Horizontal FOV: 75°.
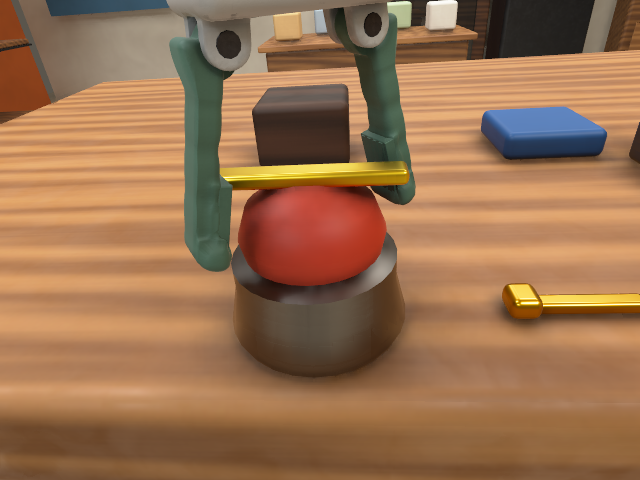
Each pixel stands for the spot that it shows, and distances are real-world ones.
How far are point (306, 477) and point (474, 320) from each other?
0.128 m

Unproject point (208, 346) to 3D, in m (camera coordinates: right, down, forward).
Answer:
(-0.064, 0.061, 0.239)

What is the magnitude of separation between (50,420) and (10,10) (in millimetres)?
5293

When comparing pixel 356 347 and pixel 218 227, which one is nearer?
pixel 218 227

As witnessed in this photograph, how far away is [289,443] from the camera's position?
21.2 centimetres

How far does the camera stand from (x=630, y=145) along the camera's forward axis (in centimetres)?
45.5

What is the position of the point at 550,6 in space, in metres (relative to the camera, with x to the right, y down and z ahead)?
(1.867, -1.891, 3.386)

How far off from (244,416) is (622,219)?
31.6 cm

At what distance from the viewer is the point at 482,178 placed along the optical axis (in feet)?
1.337

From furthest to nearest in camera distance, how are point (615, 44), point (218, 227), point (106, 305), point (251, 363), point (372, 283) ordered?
point (615, 44)
point (106, 305)
point (251, 363)
point (372, 283)
point (218, 227)

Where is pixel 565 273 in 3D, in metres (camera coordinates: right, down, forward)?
(0.161, 0.022, 0.274)

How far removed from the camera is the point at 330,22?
0.186 m

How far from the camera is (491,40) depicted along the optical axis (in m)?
3.779

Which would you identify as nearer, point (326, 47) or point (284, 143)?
point (284, 143)

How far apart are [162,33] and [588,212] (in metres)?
4.707

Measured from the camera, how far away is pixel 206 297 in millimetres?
277

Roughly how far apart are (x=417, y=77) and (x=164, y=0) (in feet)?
13.106

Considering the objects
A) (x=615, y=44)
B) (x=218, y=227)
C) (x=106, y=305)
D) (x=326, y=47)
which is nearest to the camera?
(x=218, y=227)

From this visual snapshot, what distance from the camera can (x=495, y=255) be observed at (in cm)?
29.6

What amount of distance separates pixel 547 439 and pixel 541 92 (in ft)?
2.059

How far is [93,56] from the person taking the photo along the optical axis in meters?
4.334

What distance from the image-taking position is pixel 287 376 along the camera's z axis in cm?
21.6

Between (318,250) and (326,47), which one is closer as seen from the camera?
(318,250)
